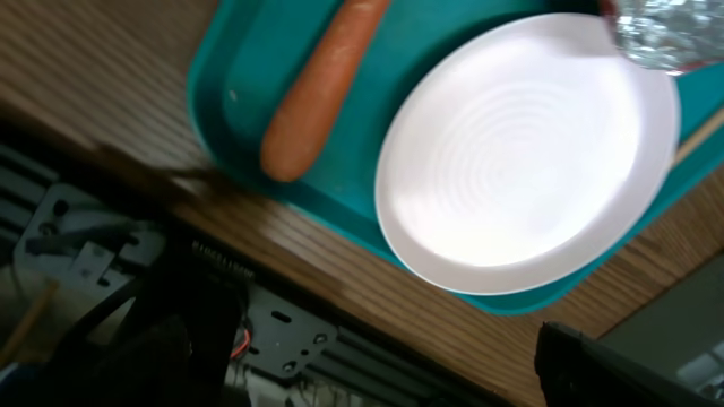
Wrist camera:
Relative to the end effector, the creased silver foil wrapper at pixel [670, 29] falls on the right.
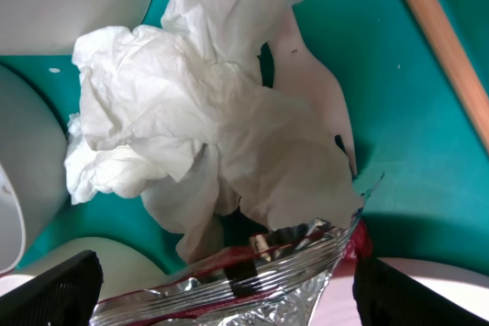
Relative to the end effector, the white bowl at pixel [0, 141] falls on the left.
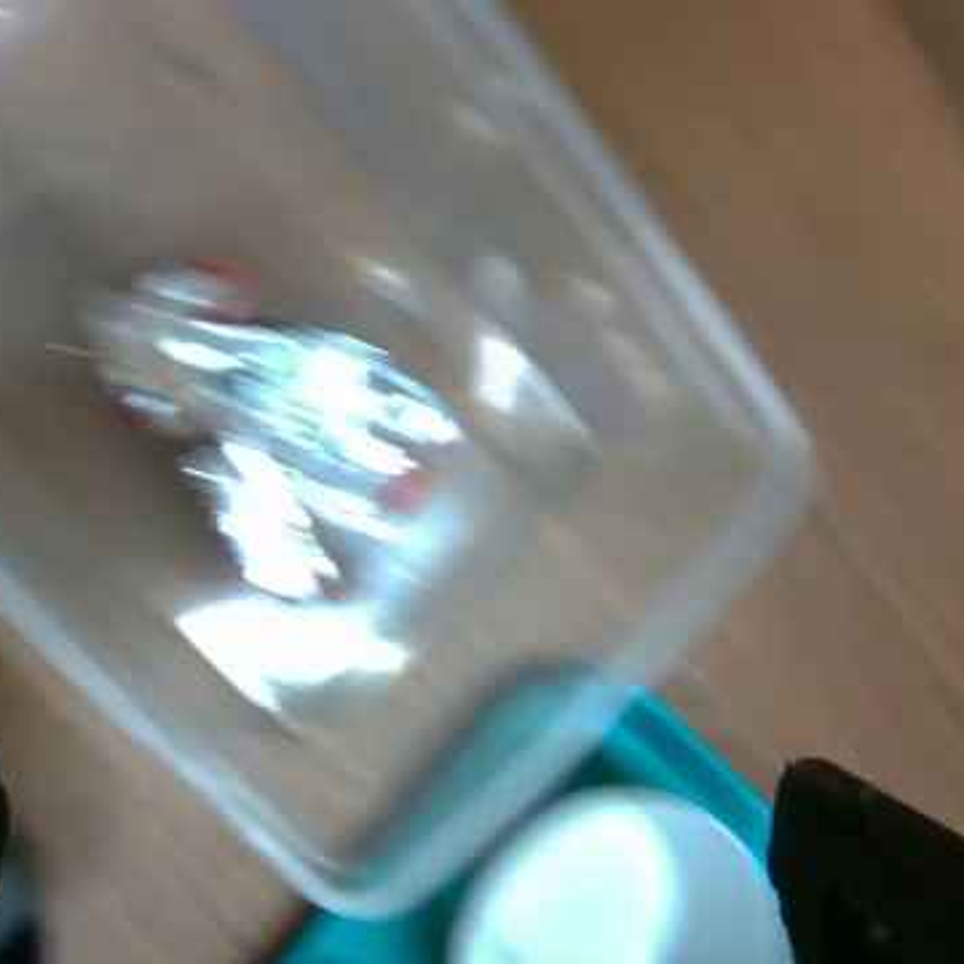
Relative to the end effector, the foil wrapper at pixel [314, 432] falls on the left.
